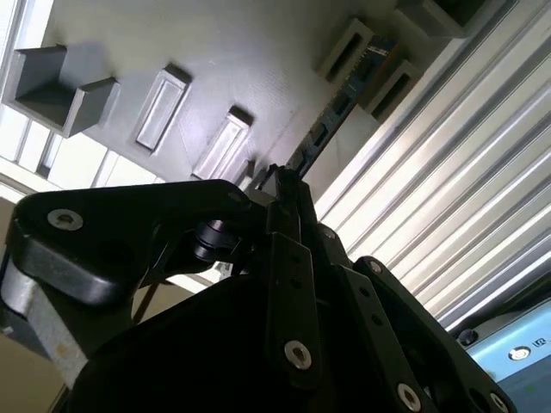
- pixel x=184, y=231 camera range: 9.5cm.
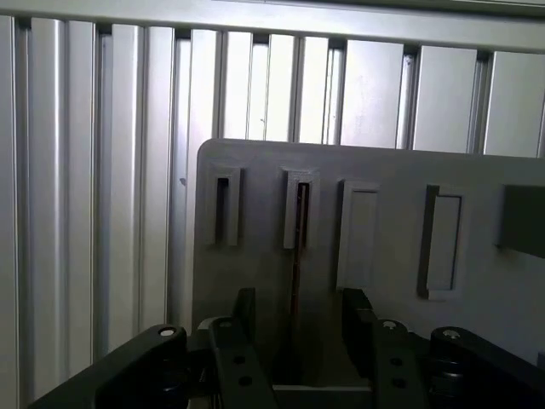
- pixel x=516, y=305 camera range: 18.2cm.
